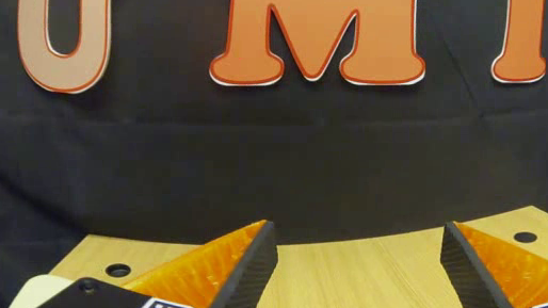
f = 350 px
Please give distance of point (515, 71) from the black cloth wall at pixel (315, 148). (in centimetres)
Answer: 43.8
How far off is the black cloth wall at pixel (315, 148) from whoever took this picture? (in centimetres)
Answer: 59.6
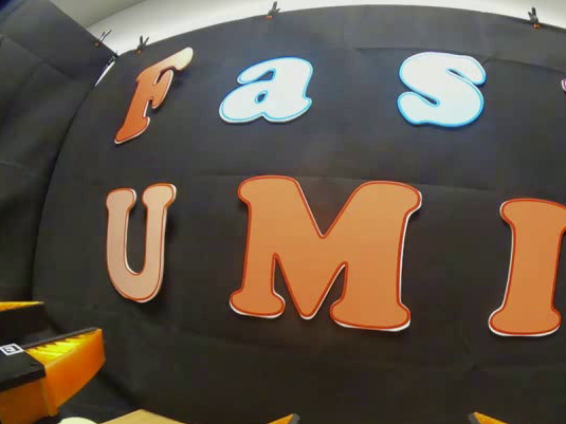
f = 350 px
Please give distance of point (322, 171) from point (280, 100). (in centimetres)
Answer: 23.5
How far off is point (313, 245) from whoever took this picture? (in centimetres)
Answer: 61.8
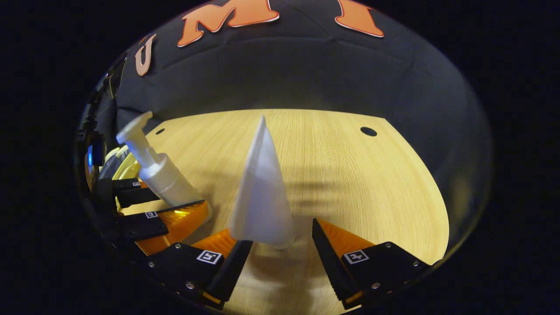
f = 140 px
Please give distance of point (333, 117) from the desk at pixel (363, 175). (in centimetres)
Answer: 25.4
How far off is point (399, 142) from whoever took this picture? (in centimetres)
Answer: 30.0
